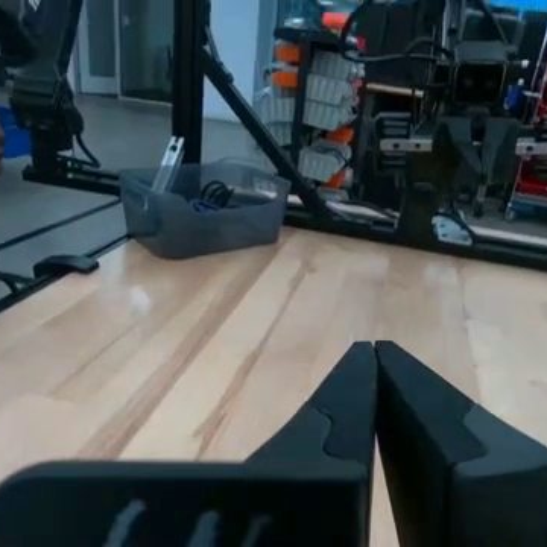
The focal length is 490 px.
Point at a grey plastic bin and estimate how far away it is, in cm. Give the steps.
Position in the image: (180, 233)
Opposite edges: (126, 217), (286, 202)
Size in the image = sqrt((286 - 126)^2 + (217 - 202)^2) = 161 px
Actual size: about 20.0 cm
Distance from the camera = focal length * actual size / size in the image = 490 * 20.0 / 161 = 60.9 cm
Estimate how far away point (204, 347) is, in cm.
41.5
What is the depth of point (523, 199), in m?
3.619
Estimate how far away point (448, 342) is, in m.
0.473
